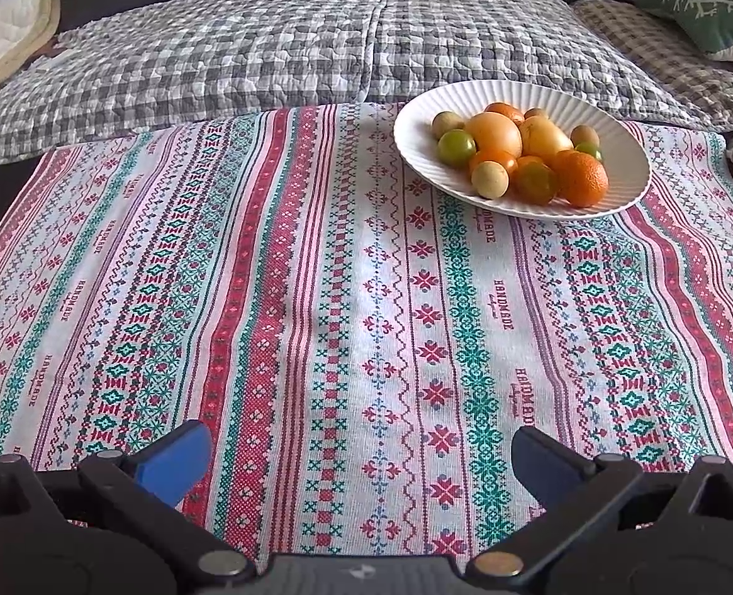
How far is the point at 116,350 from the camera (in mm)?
269

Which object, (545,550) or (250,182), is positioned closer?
(545,550)

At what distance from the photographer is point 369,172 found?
36.3 cm

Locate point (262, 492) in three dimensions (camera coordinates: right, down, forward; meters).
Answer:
(-0.050, 0.094, 0.209)

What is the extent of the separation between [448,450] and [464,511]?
0.109 feet

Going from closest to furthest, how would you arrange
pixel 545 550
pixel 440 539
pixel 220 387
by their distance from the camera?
pixel 545 550 → pixel 440 539 → pixel 220 387

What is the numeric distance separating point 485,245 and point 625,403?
0.453 ft

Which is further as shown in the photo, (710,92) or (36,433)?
(710,92)

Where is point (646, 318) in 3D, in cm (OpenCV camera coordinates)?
(18.2, 1.2, 26.6)

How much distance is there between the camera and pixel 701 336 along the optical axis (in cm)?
24.8

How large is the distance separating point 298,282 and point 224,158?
182 millimetres

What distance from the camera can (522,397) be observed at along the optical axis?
0.778ft

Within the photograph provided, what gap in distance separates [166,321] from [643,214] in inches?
14.43

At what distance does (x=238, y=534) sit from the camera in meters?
0.194

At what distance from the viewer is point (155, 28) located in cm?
60.5

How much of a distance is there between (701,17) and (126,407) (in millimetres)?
760

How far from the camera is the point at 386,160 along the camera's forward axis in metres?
0.371

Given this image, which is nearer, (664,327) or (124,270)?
(664,327)

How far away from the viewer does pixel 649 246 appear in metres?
0.292

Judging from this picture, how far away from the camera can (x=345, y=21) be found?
463 millimetres

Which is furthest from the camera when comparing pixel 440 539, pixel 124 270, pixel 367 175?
pixel 367 175

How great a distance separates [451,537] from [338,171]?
28.3 centimetres

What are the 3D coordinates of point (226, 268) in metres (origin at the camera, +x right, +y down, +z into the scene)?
(-0.096, -0.020, 0.310)
